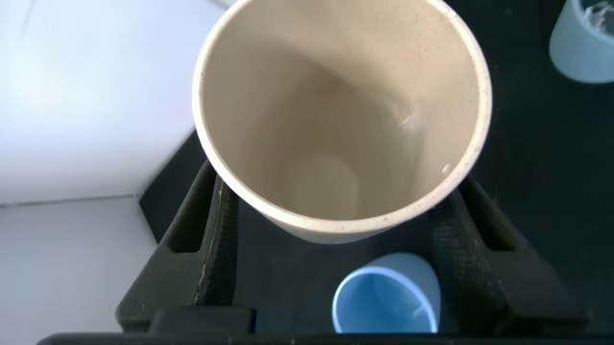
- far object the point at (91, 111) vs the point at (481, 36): The point at (91, 111).
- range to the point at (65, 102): 0.35 m.
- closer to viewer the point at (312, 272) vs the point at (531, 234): The point at (531, 234).
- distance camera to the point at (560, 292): 0.07 m.
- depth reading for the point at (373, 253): 0.34 m.
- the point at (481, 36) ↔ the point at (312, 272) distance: 0.31 m.
